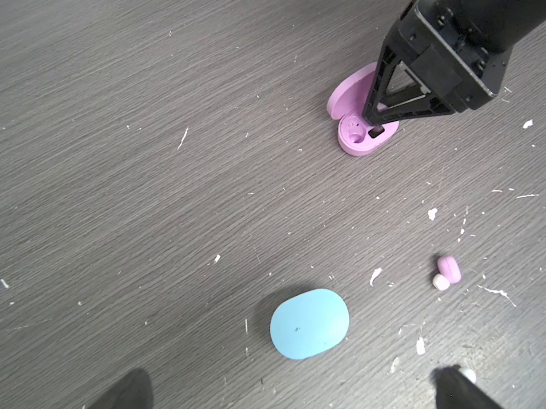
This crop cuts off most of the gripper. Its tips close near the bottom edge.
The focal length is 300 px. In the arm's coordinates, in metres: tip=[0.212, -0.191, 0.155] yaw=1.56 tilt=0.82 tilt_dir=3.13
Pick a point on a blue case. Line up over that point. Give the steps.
Blue case: at (309, 323)
Spot straight below the gripper: (287, 359)
Gap right in the picture ≈ 0.016 m
Gap up in the picture ≈ 0.022 m
Picture right, in the arm's axes = (cos(yaw), sin(yaw)) = (cos(1.56), sin(1.56)) = (0.011, 1.000)
Picture up, in the arm's axes = (-sin(yaw), cos(yaw)) = (-1.000, 0.011)
Move = gap right * picture right + gap up * picture up = 0.016 * (0.011, 1.000) + 0.022 * (-1.000, 0.011) = (-0.022, 0.016) m
Goal = tip + move = (0.212, -0.191) + (-0.022, 0.016) = (0.190, -0.175) m
Distance to move = sqrt((-0.022)^2 + 0.016^2) = 0.027 m
Lined up before the move (within 0.02 m)? 0.027 >= 0.02, so no
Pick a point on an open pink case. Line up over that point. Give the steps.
Open pink case: at (355, 143)
Spot straight below the gripper: (287, 359)
Gap right in the picture ≈ 0.062 m
Gap up in the picture ≈ 0.166 m
Picture right, in the arm's axes = (cos(yaw), sin(yaw)) = (cos(1.56), sin(1.56)) = (0.011, 1.000)
Picture up, in the arm's axes = (-sin(yaw), cos(yaw)) = (-1.000, 0.011)
Move = gap right * picture right + gap up * picture up = 0.062 * (0.011, 1.000) + 0.166 * (-1.000, 0.011) = (-0.165, 0.064) m
Goal = tip + move = (0.212, -0.191) + (-0.165, 0.064) = (0.047, -0.127) m
Distance to move = sqrt((-0.165)^2 + 0.064^2) = 0.177 m
Lined up before the move (within 0.02 m)? 0.177 >= 0.02, so no
